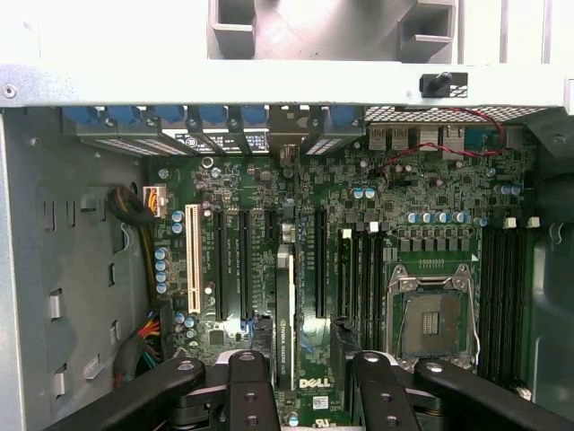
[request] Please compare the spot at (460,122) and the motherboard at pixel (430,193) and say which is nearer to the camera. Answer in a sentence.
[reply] I'd say the spot at (460,122).
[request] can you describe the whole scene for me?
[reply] it's a view down into an open metal computer case with a green circuit board full of slots and small parts. bundles of coloured cables run down the left side, and black gripper parts reach in from the bottom edge.
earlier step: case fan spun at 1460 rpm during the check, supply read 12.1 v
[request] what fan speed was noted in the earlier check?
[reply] 1460 rpm
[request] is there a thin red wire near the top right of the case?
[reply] yes, a thin red wire runs along the top right, near the ports.
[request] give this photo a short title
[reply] gripper over an open computer case
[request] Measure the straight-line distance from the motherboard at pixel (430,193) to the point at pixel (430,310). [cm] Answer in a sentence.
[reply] The distance is about 9.9 cm.
